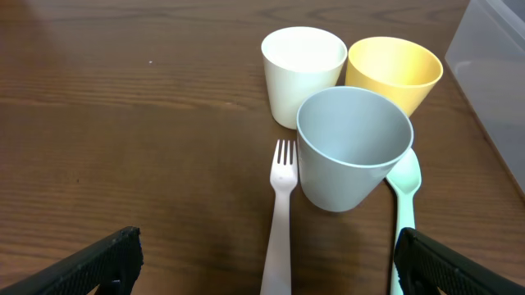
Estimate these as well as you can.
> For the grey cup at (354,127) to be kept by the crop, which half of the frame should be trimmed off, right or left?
left
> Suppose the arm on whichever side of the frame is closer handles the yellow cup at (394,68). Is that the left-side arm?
no
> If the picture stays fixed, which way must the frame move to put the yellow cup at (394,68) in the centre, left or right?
right
